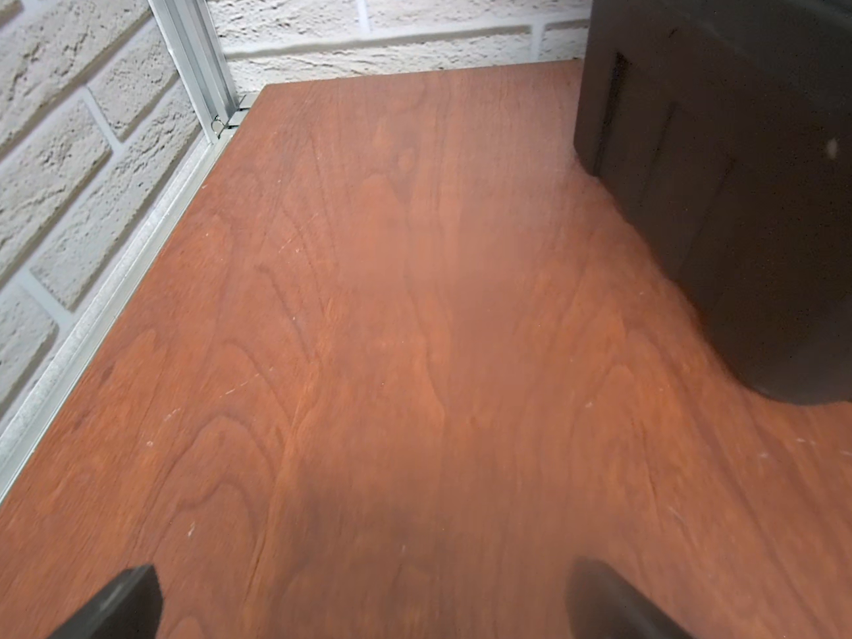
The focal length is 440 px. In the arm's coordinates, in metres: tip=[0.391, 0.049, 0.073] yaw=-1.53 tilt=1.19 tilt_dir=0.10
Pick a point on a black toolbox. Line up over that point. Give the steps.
Black toolbox: at (791, 133)
Where the gripper would land: (399, 632)
Gap right in the picture ≈ 0.127 m
Gap up in the picture ≈ 0.097 m
Picture right, in the arm's axes = (cos(yaw), sin(yaw)) = (cos(-1.53), sin(-1.53)) = (0.041, -0.999)
Picture up, in the arm's axes = (-sin(yaw), cos(yaw)) = (0.999, 0.041)
Move = gap right × picture right + gap up × picture up = 0.127 × (0.041, -0.999) + 0.097 × (0.999, 0.041) = (0.102, -0.123) m
Target = tip + move = (0.391, 0.049) + (0.102, -0.123) = (0.493, -0.074) m
Length of the move = √(0.102² + (-0.123)²) = 0.160 m
Lined up to begin with (within 0.02 m)? 0.160 ≥ 0.02, so no
